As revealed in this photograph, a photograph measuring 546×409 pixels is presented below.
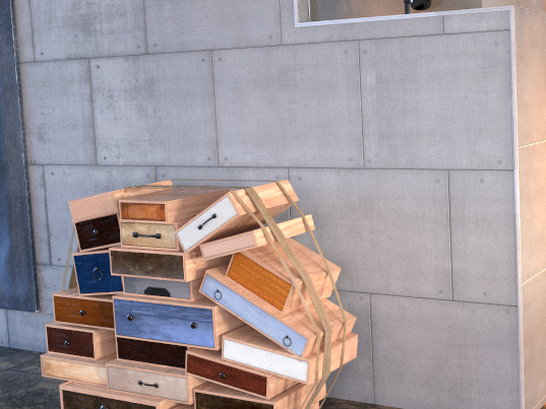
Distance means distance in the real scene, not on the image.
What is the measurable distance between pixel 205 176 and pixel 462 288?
5.75 ft

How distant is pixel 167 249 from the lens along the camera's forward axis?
476 centimetres

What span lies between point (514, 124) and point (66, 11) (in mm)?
3139

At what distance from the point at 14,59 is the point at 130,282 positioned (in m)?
2.13

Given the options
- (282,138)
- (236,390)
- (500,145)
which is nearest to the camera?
(500,145)

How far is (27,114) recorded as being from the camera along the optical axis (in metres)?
6.34

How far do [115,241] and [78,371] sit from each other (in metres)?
0.82

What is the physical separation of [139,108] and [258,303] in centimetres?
183

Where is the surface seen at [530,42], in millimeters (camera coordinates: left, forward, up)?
(-1321, 4506, 838)

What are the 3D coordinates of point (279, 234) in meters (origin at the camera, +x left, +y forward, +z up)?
(-0.03, 4.51, -0.15)

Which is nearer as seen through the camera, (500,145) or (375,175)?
(500,145)

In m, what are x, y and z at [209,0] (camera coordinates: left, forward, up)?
(0.37, 5.32, 1.20)

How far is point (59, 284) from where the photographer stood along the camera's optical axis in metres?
6.40

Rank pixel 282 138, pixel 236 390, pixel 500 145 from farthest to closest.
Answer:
1. pixel 282 138
2. pixel 236 390
3. pixel 500 145

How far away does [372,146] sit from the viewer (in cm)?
483

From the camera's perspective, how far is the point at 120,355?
515cm

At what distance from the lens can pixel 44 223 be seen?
6398 mm

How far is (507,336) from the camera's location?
14.9ft

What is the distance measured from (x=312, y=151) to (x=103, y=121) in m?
1.60

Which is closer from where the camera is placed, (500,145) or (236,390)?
(500,145)

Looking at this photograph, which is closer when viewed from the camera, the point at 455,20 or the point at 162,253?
the point at 455,20

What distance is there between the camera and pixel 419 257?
4.76 metres

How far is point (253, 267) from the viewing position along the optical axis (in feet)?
14.9
